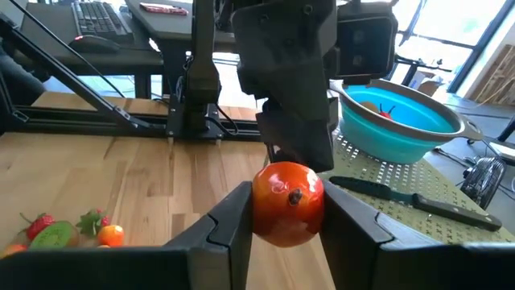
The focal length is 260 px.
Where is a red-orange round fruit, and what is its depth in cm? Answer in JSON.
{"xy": [287, 202], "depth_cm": 8.6}
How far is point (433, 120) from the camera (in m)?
0.441
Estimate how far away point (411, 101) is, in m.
0.476
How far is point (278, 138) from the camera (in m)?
0.163
